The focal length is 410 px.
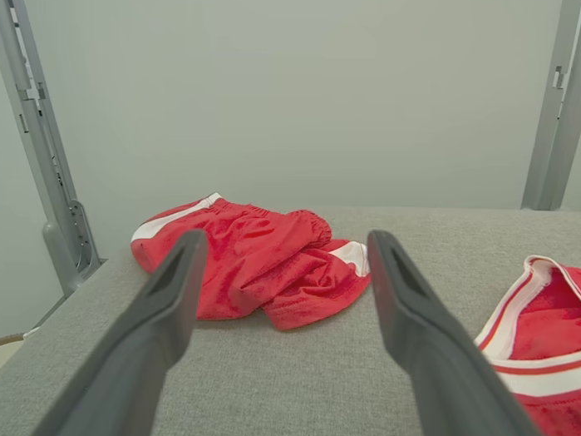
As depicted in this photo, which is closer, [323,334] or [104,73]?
[323,334]

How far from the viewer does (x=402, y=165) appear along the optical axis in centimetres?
79.2

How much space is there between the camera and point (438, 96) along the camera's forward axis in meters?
0.734

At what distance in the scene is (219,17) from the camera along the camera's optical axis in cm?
72.2

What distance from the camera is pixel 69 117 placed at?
835mm

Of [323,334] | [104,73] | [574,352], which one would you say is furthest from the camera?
[104,73]

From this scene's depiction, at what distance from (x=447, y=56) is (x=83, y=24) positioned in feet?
2.197

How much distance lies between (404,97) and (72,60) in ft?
2.117

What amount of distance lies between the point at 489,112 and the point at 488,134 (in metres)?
0.039

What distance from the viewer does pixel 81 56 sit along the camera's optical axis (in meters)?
0.776

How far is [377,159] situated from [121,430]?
772 mm

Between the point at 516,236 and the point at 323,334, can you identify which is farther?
the point at 516,236

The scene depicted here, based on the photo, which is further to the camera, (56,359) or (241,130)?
(241,130)

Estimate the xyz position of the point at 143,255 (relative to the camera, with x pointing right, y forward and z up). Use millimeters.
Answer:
(-145, 393, -37)

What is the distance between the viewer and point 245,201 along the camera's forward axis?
869mm

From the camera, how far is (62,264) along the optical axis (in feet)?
2.640

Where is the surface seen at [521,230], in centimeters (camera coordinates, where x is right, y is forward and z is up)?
(24.9, 44.9, -1.4)

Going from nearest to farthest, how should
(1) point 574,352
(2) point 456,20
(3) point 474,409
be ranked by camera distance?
(3) point 474,409, (1) point 574,352, (2) point 456,20

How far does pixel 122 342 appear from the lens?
0.071 metres

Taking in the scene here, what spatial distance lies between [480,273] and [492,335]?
99mm

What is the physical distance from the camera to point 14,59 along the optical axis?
715 millimetres

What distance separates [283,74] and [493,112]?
0.378 m

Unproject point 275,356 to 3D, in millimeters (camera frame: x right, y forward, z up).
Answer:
(-11, 293, -101)
